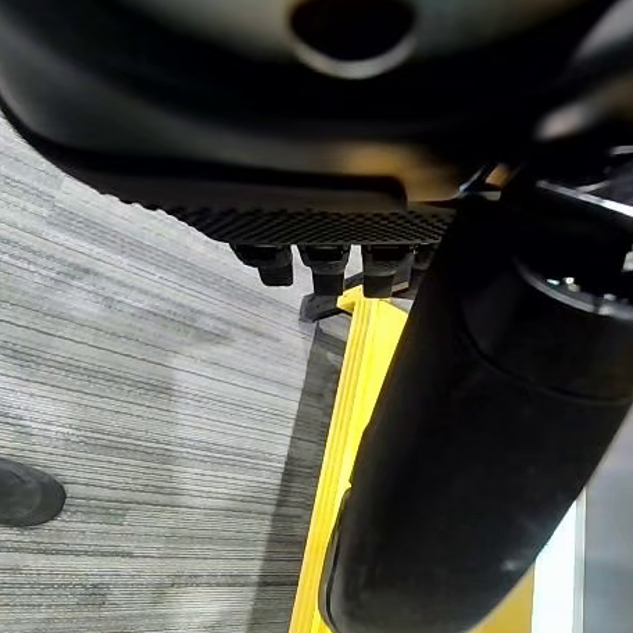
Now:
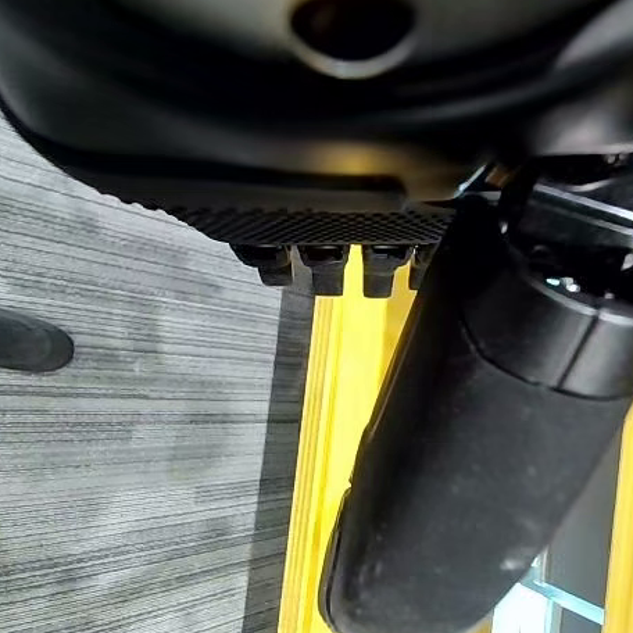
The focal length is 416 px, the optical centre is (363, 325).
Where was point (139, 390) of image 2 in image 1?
[123, 547]
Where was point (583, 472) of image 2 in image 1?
on the gripper
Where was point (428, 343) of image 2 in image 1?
on the gripper
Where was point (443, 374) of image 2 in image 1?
on the gripper
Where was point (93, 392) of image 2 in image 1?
[74, 549]
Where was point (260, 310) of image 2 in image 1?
[262, 456]
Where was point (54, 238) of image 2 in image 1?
[70, 385]
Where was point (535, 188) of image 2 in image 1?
on the gripper
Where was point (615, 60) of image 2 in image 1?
on the gripper
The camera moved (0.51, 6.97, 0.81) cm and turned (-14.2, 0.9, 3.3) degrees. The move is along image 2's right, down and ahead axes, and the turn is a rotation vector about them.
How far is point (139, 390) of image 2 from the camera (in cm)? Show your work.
Same point in image 1: (123, 547)
Lens distortion: small
With the camera's turn undone = (123, 547) rotated by (14.2, -0.9, -3.3) degrees = (147, 441)
Parallax in y = 441 - 390 = 51 px
Pixels from centre = 441 - 325 = 116 px
Depth = (focal length · move down - pixels from centre · move ahead) / parallax = (416 · 6.97 - 116 · 0.81) / 51 = (2899.52 - 93.96) / 51 = 2805.56 / 51 = 55.0 cm
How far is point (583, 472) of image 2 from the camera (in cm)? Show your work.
Same point in image 1: it moves with the camera, so can't triangulate
Depth ≈ 6.7 cm
